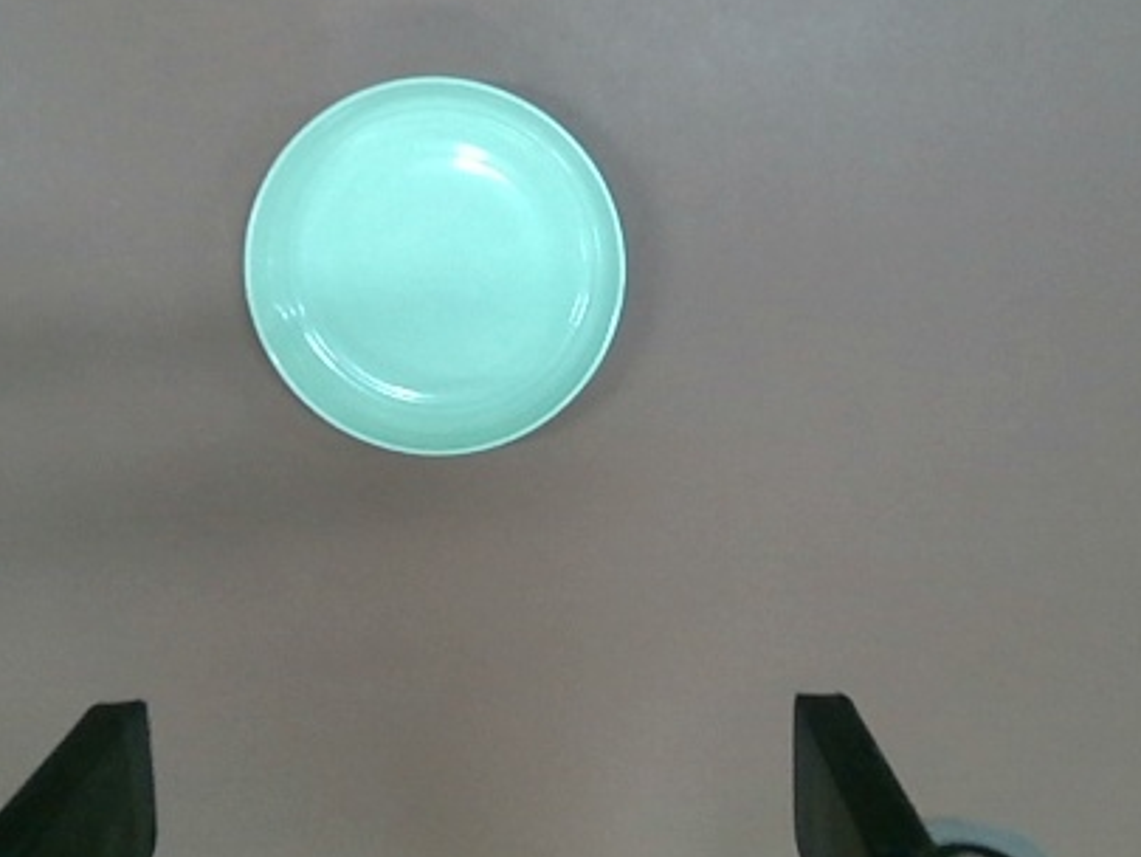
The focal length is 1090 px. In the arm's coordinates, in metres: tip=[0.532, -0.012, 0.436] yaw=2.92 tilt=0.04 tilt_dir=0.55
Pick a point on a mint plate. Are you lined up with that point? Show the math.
Mint plate: at (438, 269)
Spot straight below the gripper: (541, 313)
Offset right in the picture ≈ -0.056 m
Offset up in the picture ≈ 0.025 m
Picture right, in the arm's axes = (cos(yaw), sin(yaw)) = (cos(2.92), sin(2.92)) = (-0.976, 0.220)
Picture up, in the arm's axes = (-sin(yaw), cos(yaw)) = (-0.220, -0.976)
Move = offset right × picture right + offset up × picture up = -0.056 × (-0.976, 0.220) + 0.025 × (-0.220, -0.976) = (0.049, -0.037) m
Goal = tip + move = (0.532, -0.012) + (0.049, -0.037) = (0.581, -0.049) m
Distance to move = √(0.049² + (-0.037)²) = 0.061 m
Lined up (within 0.02 m)? 0.061 ≥ 0.02, so no
